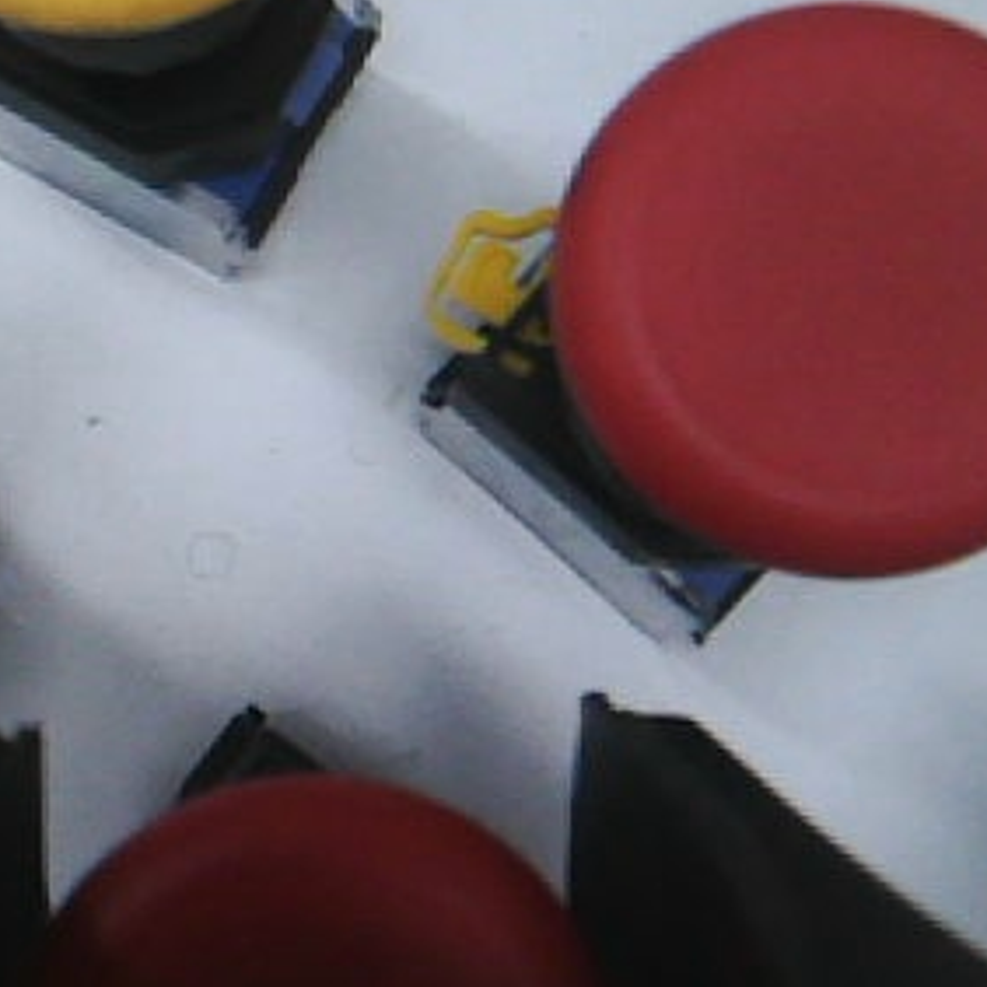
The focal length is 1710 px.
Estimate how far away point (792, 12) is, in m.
0.115
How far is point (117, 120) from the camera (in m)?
0.154
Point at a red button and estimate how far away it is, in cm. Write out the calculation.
Location: (852, 264)
Opposite edges: (848, 5), (848, 572)
Apparent size = 572 − 5 = 567 px
Physical size ≈ 3.7 cm
Distance = focal length × physical size ÷ apparent size = 1710 × 3.7 ÷ 567 = 11.2 cm
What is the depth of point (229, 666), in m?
0.181
